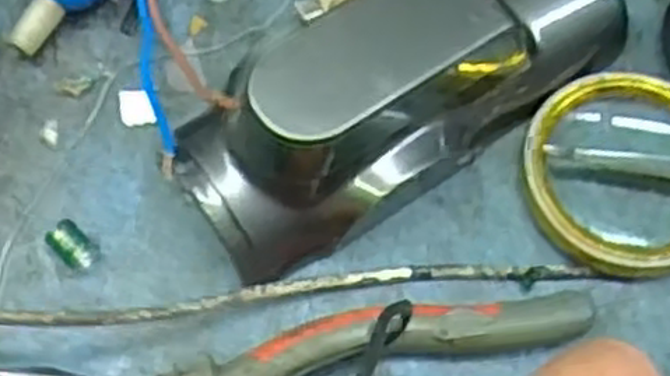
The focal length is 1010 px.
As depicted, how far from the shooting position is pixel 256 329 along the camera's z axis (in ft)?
1.030

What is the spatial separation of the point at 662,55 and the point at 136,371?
0.682ft

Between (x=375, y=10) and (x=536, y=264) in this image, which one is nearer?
(x=375, y=10)

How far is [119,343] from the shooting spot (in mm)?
314

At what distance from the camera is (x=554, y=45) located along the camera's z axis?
328 millimetres

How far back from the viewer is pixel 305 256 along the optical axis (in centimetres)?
31.4

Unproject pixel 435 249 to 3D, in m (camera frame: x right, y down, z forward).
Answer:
(0.032, 0.020, 0.326)

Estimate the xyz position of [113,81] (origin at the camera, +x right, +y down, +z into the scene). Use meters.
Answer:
(-0.074, -0.036, 0.340)

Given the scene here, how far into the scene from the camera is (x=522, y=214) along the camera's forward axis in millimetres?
330

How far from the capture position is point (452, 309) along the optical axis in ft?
0.995

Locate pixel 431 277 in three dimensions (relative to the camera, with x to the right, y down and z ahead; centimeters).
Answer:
(3.0, 2.8, 32.0)

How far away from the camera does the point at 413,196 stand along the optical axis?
1.081 feet

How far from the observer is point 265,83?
0.283 m

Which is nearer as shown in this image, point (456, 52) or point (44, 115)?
point (456, 52)

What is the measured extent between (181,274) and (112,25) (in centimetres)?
9.4

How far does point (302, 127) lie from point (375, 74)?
0.025m

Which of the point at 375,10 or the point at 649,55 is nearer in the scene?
the point at 375,10

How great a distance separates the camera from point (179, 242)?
0.322 m

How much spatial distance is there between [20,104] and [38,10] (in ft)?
0.104

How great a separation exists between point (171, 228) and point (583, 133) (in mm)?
140

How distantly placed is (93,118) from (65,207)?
0.033 meters

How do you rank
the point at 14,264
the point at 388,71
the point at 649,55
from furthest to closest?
the point at 649,55 > the point at 14,264 > the point at 388,71

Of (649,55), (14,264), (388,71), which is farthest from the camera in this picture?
(649,55)
